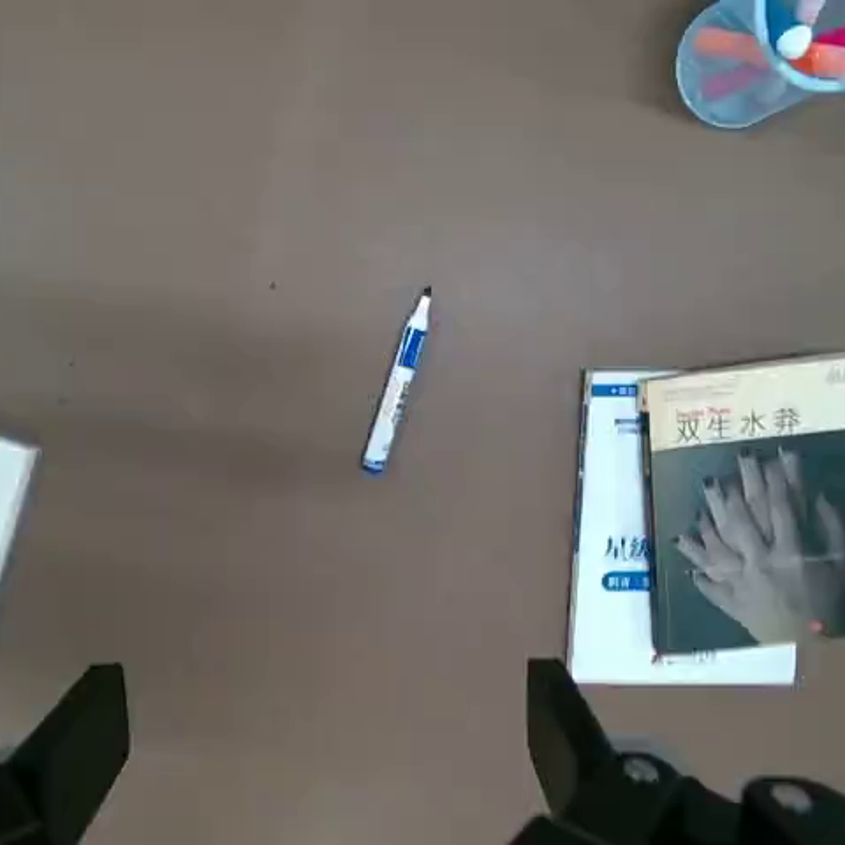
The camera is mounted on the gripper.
Suppose the image is mirrored so that its top and bottom trade places. Is the dark-covered book then on the right or left side?

right

Suppose the picture is rotated 270 degrees clockwise. Is the dark-covered book then in the top or bottom half?

top

